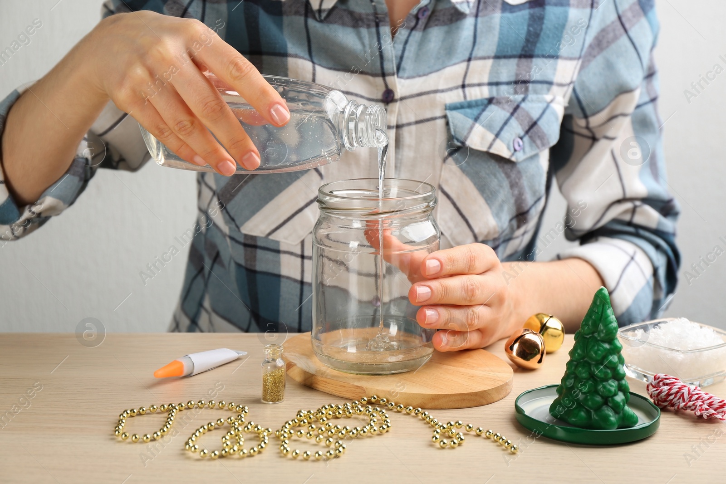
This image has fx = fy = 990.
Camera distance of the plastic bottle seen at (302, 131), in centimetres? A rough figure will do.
69
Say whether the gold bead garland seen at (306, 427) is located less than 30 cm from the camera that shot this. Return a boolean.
false
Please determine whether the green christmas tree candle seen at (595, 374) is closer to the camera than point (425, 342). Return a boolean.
true
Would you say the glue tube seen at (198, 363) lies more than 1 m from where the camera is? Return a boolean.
false
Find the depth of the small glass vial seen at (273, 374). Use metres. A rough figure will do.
0.63
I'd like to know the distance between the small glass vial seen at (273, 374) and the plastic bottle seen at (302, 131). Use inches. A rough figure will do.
7
